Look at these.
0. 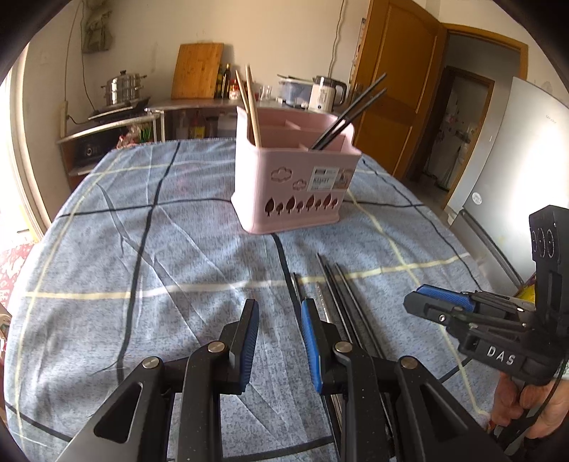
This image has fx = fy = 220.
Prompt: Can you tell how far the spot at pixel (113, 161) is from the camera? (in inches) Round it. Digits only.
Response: 15

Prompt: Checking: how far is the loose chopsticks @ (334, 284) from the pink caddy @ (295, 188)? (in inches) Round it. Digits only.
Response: 5

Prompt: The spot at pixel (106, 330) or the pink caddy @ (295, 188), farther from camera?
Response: pink caddy @ (295, 188)

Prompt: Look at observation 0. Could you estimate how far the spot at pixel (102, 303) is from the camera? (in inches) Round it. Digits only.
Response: 6

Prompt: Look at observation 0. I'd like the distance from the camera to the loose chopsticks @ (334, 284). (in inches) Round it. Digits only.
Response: 9

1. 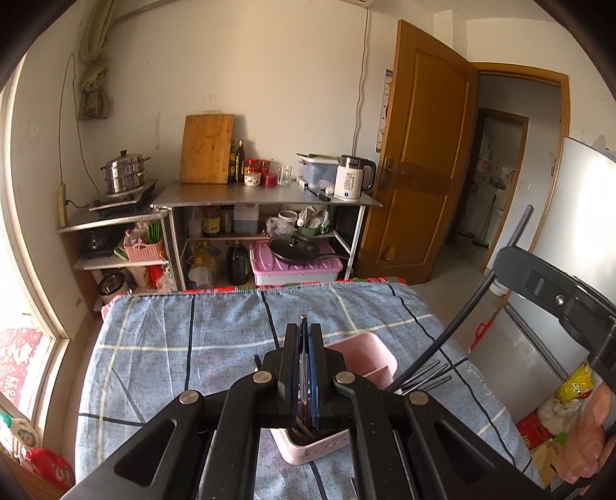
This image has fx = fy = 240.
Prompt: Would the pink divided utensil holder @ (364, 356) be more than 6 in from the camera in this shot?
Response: Yes.

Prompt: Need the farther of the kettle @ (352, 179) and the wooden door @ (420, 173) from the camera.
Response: wooden door

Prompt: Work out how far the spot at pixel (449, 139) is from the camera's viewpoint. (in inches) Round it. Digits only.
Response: 48

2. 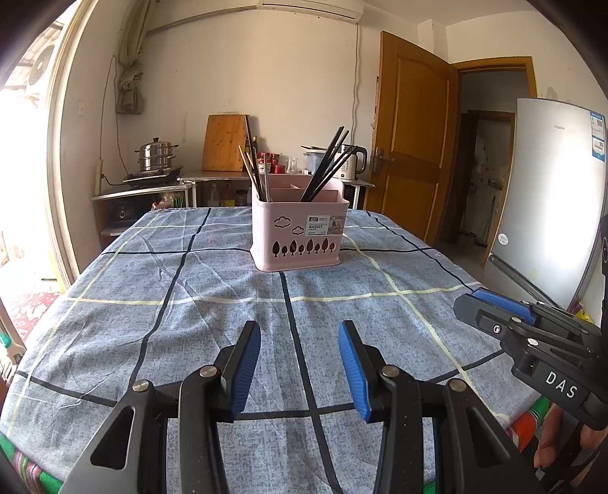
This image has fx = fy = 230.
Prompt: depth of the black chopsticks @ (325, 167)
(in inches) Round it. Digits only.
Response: 12

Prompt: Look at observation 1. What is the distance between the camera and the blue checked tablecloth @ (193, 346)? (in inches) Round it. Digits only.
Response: 15

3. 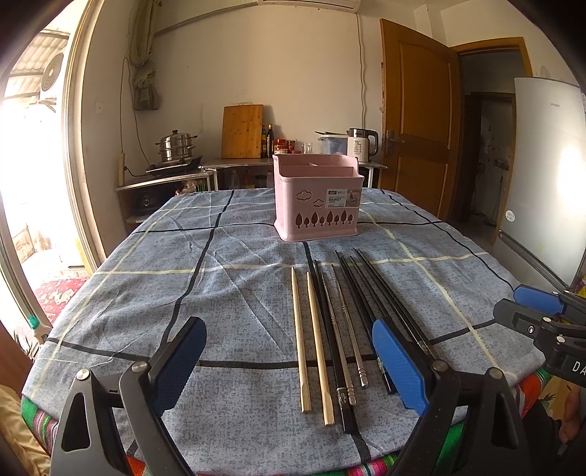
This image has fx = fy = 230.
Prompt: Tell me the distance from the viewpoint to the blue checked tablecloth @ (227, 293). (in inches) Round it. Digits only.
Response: 10

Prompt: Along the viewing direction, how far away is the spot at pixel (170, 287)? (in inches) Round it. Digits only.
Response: 10

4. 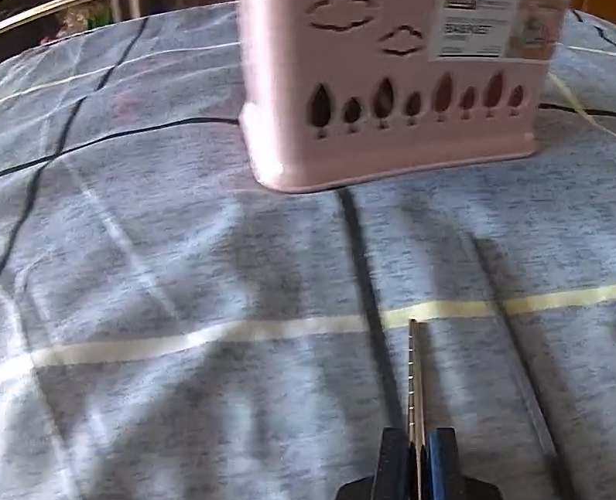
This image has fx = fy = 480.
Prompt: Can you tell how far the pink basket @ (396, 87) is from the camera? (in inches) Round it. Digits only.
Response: 8

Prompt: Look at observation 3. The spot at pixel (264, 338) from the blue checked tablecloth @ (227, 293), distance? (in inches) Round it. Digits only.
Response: 3

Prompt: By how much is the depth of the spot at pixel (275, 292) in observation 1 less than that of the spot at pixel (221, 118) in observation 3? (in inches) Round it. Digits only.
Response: 36

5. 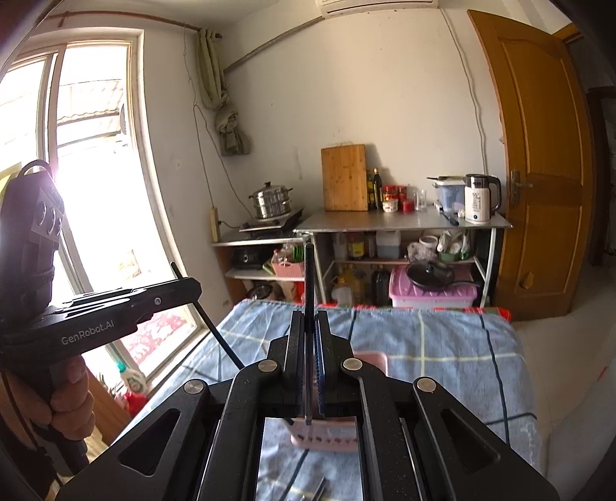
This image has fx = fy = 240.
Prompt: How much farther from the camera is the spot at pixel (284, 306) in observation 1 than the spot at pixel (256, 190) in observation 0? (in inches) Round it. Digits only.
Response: 11

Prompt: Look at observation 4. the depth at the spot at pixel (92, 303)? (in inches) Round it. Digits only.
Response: 7

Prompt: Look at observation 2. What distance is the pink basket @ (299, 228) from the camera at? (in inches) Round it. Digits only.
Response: 14

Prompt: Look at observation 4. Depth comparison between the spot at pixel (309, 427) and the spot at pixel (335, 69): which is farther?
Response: spot at pixel (335, 69)

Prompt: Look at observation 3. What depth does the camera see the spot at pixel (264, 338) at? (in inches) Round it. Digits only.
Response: 8

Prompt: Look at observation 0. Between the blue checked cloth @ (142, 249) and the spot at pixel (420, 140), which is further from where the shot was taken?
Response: spot at pixel (420, 140)

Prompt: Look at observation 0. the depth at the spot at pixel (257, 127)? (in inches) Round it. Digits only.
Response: 8

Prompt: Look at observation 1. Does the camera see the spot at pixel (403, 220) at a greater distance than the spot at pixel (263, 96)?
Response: Yes.

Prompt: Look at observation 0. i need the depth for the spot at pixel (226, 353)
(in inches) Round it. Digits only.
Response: 3

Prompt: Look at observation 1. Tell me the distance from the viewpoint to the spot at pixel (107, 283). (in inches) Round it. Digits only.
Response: 44

